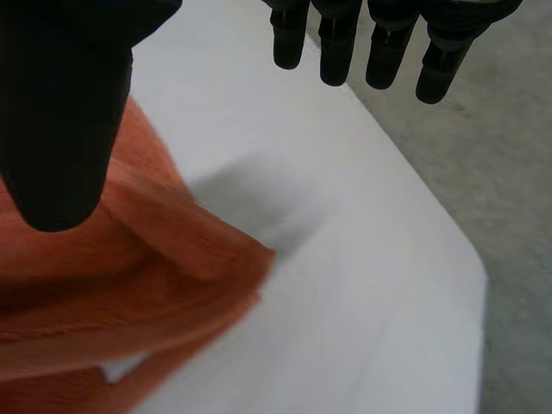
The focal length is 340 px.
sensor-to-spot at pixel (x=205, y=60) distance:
34.5 cm
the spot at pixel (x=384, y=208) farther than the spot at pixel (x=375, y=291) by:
10.2 cm
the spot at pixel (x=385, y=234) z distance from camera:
39.1 cm
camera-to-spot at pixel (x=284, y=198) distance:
30.7 cm
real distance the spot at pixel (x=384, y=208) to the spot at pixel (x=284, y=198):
17.3 cm
